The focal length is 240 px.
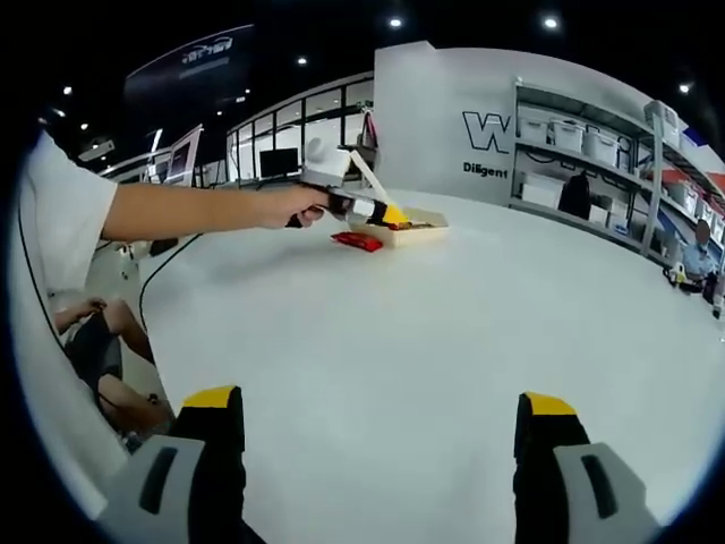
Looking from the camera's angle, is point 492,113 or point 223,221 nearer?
point 223,221

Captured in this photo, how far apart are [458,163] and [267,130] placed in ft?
12.796

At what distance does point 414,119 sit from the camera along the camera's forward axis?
2.294 meters

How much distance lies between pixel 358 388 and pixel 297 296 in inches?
5.88

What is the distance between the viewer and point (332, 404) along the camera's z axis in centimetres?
15.1

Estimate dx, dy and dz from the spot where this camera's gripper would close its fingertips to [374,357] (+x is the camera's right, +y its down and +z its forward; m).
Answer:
(-0.012, 0.004, 0.065)

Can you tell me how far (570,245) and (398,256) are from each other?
541 millimetres

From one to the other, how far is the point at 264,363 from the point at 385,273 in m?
0.200

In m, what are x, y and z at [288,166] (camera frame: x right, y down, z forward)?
(-1.063, -1.457, 2.511)

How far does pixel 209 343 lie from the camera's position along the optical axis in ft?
0.629

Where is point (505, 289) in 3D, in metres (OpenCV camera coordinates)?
(0.177, 0.005, 0.291)

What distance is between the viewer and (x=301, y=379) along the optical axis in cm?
16.9

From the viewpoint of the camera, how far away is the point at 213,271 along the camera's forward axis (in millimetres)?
337

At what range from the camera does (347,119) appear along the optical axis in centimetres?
313.4

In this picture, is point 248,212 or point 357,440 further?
point 248,212

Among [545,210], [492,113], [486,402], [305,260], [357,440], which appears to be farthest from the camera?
[492,113]

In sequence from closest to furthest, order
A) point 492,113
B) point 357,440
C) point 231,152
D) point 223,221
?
point 357,440 → point 223,221 → point 492,113 → point 231,152

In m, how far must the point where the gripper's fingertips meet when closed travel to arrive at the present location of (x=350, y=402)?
0.046

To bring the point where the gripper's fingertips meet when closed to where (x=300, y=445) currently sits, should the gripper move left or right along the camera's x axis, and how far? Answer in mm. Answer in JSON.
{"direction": "left", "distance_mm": 58}

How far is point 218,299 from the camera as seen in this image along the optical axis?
0.263m

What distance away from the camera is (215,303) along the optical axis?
256 millimetres

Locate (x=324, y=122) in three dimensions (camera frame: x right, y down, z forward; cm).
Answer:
(-86.7, -275.9, 330.5)

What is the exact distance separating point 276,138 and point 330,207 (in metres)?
4.828

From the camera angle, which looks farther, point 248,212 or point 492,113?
point 492,113

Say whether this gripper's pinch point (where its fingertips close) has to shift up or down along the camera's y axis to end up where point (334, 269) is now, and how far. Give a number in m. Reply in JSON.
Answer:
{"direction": "up", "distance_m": 0.079}

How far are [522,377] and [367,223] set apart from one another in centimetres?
31.6

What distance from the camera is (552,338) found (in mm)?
200
